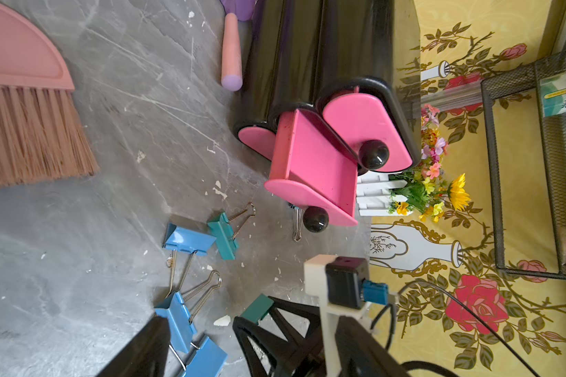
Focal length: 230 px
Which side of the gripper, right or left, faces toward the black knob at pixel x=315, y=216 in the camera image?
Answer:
right
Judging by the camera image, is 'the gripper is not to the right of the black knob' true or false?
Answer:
true
